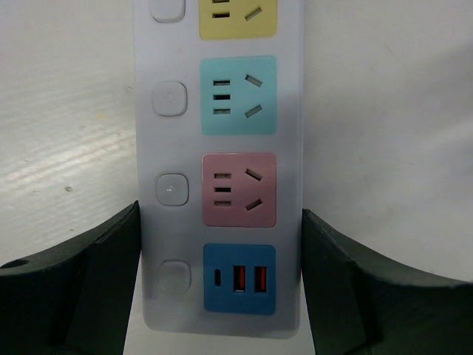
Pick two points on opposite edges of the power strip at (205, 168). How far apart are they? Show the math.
Actual size ≈ 7.4 cm
Edge pixels: (138, 168), (301, 168)
Size in pixels = 301 - 138 = 163 px
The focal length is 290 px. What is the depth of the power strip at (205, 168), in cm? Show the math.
Distance from the camera = focal length × actual size / size in pixels = 290 × 7.4 / 163 = 13.2 cm
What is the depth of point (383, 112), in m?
0.19
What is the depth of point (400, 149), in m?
0.19
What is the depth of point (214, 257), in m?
0.14
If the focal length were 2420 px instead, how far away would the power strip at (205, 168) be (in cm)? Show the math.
Distance from the camera = focal length × actual size / size in pixels = 2420 × 7.4 / 163 = 109.9 cm
